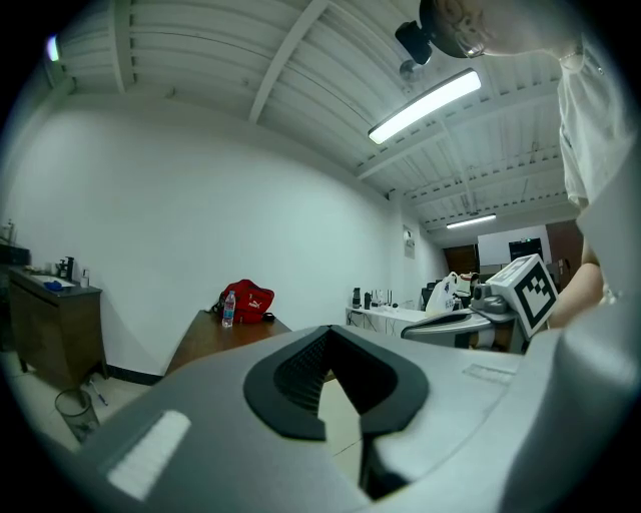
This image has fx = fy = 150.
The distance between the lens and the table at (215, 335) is 0.62 metres.
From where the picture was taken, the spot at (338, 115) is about 1.37 metres away.
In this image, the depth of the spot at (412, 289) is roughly 2.48 metres.
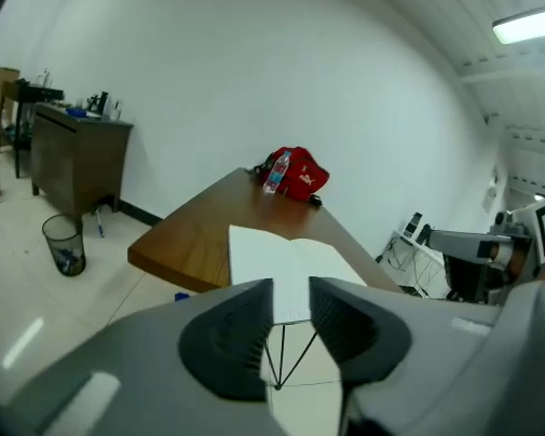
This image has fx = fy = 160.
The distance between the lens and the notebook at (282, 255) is 0.32 metres.
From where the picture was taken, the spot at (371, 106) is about 0.90 metres away.
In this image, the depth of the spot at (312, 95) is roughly 0.89 metres.
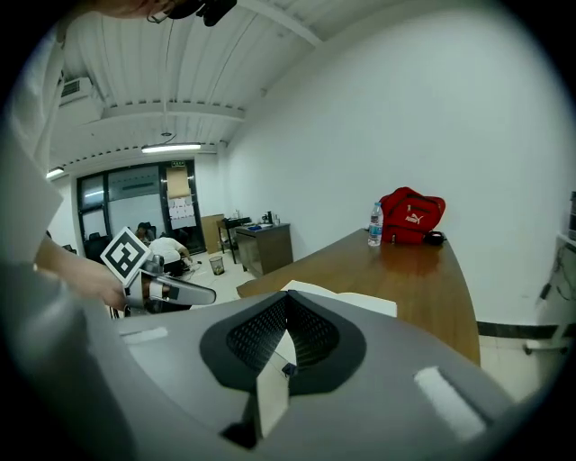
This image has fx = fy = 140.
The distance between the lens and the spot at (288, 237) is 1.74 metres.
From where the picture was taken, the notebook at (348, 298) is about 0.30 metres away.
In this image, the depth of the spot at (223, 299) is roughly 1.48 metres.
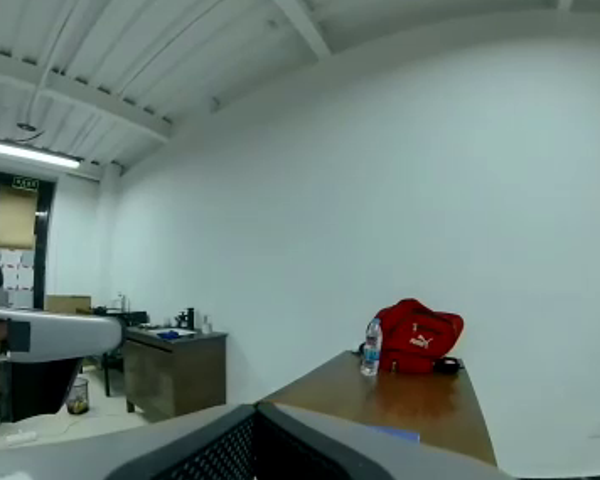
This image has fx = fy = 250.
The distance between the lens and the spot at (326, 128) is 1.63 metres.
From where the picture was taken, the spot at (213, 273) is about 1.92 metres away.
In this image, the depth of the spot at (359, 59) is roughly 1.61 metres.
